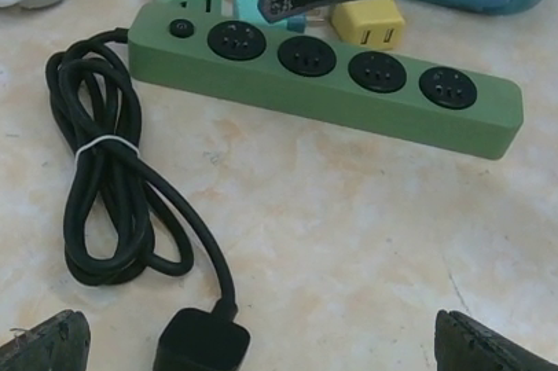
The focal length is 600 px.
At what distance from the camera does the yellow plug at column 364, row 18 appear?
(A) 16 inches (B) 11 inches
A
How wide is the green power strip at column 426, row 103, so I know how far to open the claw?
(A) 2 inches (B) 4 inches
A
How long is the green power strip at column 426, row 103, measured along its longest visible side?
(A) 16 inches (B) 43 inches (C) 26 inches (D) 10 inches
D
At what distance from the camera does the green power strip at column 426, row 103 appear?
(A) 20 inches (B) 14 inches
B
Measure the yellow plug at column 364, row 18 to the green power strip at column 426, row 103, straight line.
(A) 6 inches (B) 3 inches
B
